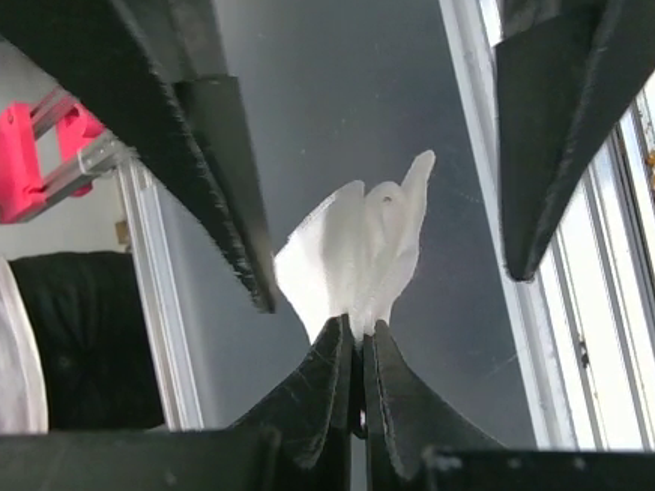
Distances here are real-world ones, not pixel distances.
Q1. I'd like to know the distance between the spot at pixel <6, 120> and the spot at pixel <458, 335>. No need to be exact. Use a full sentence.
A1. Measured point to point, the spot at pixel <6, 120> and the spot at pixel <458, 335> are 78 centimetres apart.

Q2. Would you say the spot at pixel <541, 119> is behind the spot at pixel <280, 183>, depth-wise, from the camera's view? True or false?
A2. false

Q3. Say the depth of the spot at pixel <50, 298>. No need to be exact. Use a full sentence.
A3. From the viewpoint of this photo, the spot at pixel <50, 298> is 94 centimetres away.

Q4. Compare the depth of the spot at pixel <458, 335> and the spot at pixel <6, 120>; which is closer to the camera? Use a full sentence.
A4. Of the spot at pixel <458, 335> and the spot at pixel <6, 120>, the shallower in depth is the spot at pixel <458, 335>.

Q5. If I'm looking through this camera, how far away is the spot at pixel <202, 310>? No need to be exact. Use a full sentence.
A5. The distance between the lens and the spot at pixel <202, 310> is 66 centimetres.

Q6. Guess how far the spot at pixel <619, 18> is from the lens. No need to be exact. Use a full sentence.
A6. Measured from the camera, the spot at pixel <619, 18> is 8 centimetres away.

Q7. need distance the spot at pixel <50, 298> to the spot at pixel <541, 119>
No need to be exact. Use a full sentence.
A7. Going straight from the spot at pixel <50, 298> to the spot at pixel <541, 119> covers 97 centimetres.

